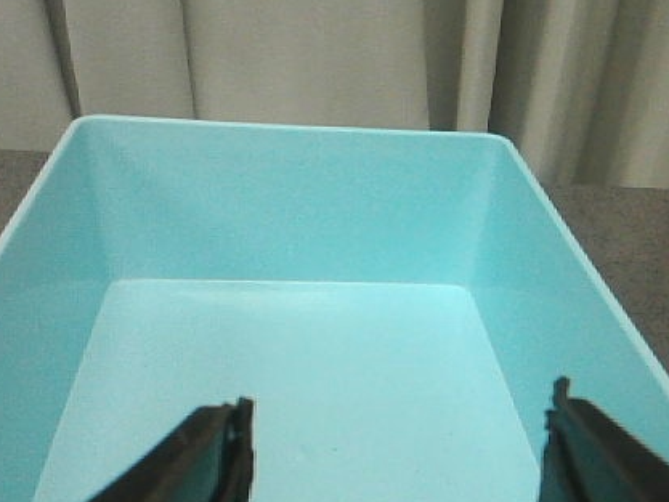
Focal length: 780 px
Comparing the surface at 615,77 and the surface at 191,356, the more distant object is the surface at 615,77.
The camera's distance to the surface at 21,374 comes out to 323 mm.
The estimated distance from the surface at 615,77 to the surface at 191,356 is 445 mm.
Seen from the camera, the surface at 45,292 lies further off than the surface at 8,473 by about 53 mm.
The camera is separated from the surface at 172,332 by 434 mm.
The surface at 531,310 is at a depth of 378 mm.
